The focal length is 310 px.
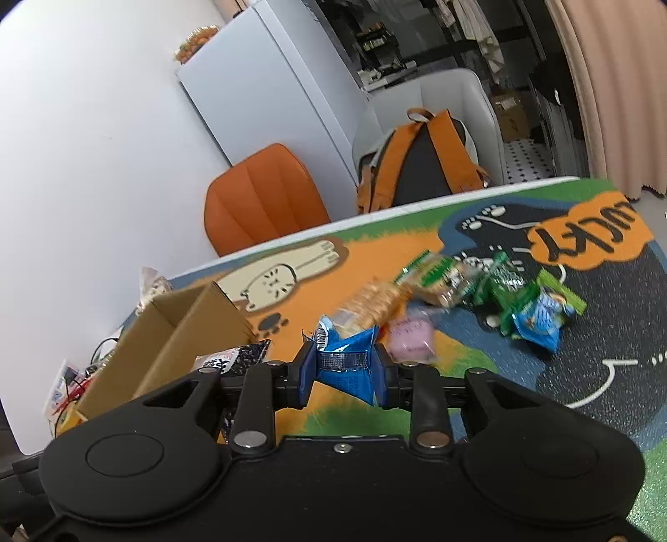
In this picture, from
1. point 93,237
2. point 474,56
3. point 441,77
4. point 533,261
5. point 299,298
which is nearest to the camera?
point 533,261

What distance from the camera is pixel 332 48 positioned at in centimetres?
111.3

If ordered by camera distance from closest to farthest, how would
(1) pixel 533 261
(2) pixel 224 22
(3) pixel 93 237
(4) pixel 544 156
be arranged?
1. (1) pixel 533 261
2. (3) pixel 93 237
3. (2) pixel 224 22
4. (4) pixel 544 156

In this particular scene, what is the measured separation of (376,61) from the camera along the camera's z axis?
2522mm

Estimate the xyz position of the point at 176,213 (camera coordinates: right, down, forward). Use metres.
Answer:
(-0.615, -0.229, 1.030)

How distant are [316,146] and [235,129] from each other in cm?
35.5

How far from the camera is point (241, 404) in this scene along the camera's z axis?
0.070 meters

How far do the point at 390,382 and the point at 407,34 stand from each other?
3.273 metres

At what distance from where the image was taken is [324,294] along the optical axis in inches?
15.10

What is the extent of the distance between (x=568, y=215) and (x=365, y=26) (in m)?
3.140

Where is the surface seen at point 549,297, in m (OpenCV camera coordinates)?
(0.150, 0.016, 0.189)

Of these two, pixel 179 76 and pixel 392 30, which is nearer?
pixel 179 76

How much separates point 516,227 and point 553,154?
5.024 ft

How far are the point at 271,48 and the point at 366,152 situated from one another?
21.21 inches

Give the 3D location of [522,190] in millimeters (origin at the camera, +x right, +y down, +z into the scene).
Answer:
(242, -112, 356)

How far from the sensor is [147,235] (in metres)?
0.923

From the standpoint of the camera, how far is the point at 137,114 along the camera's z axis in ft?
2.889

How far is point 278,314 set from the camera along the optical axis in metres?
0.398

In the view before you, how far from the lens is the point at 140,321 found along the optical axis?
35.7cm

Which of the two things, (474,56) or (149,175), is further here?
(474,56)

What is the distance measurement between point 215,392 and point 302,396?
2.8 centimetres

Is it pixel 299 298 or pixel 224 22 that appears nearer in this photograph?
pixel 299 298

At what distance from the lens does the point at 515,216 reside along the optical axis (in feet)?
1.060
